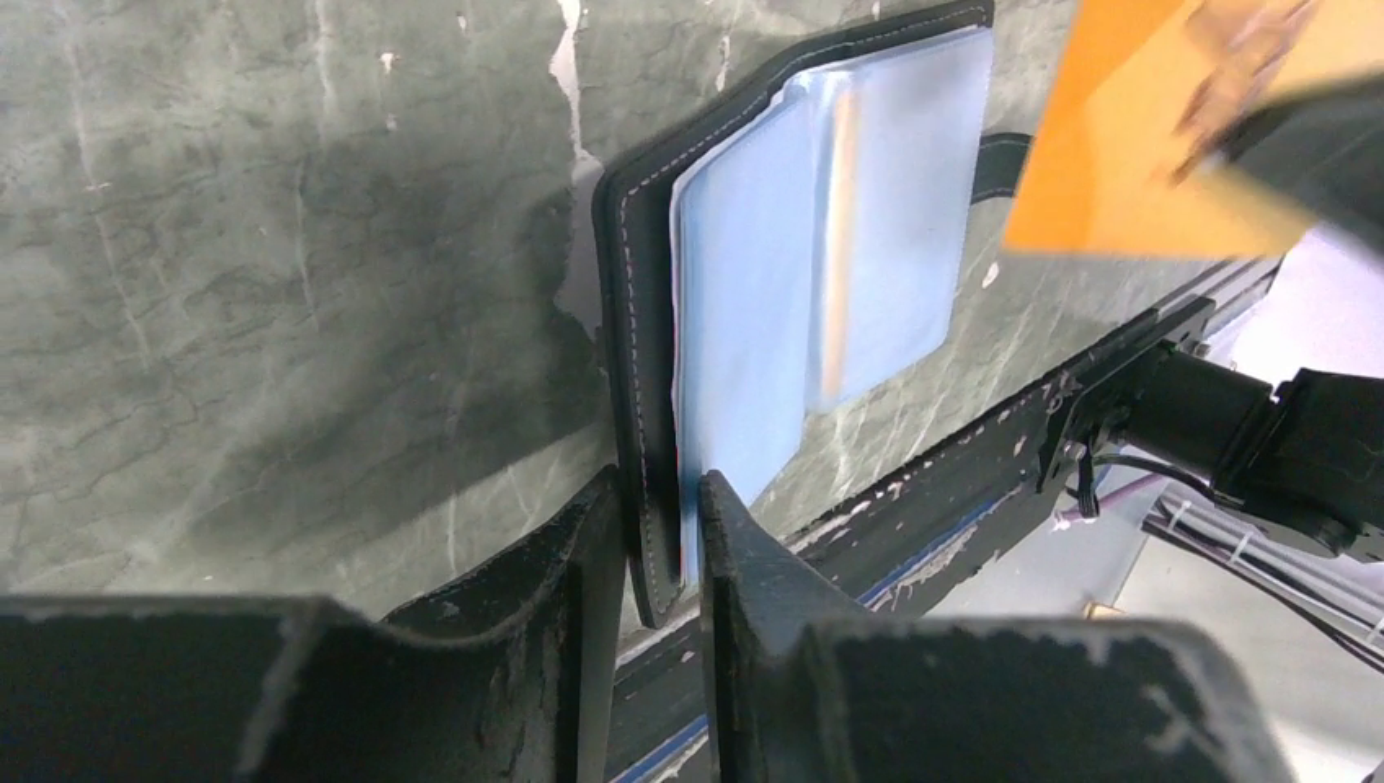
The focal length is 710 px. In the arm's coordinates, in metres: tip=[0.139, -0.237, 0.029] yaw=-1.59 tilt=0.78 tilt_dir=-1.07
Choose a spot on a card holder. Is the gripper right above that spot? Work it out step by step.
Card holder: at (632, 207)
Spot straight below the gripper: (661, 478)
Offset right in the image ≈ -0.005 m
Offset up in the image ≈ 0.058 m
Image right, in the arm's axes = (cos(yaw), sin(yaw)) = (cos(-1.59), sin(-1.59)) = (-0.019, -1.000)
Image up, in the arm's axes = (-sin(yaw), cos(yaw)) = (1.000, -0.019)
Move = offset right × image right + offset up × image up = -0.005 × (-0.019, -1.000) + 0.058 × (1.000, -0.019) = (0.058, 0.004) m
New position = tip + move = (0.139, -0.237) + (0.058, 0.004) = (0.197, -0.233) m
Length of the move = √(0.058² + 0.004²) = 0.058 m
Lined up (within 0.02 m)? 0.058 ≥ 0.02, so no
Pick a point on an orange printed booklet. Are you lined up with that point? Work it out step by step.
Orange printed booklet: at (1174, 64)
Spot straight below the gripper: (661, 478)
Offset right in the image ≈ 0.067 m
Offset up in the image ≈ 0.080 m
Image right, in the arm's axes = (cos(yaw), sin(yaw)) = (cos(-1.59), sin(-1.59)) = (-0.019, -1.000)
Image up, in the arm's axes = (-sin(yaw), cos(yaw)) = (1.000, -0.019)
Move = offset right × image right + offset up × image up = 0.067 × (-0.019, -1.000) + 0.080 × (1.000, -0.019) = (0.079, -0.069) m
New position = tip + move = (0.139, -0.237) + (0.079, -0.069) = (0.218, -0.306) m
Length of the move = √(0.079² + (-0.069)²) = 0.105 m
Lined up (within 0.02 m)? 0.105 ≥ 0.02, so no
